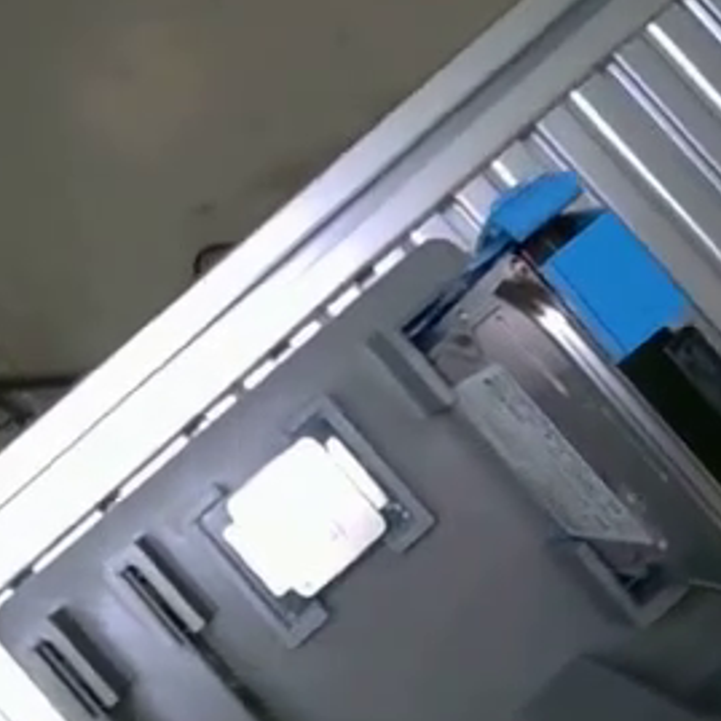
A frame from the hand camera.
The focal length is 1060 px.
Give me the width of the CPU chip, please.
approximately 50 millimeters
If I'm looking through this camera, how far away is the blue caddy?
approximately 218 millimeters
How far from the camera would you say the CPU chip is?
approximately 348 millimeters
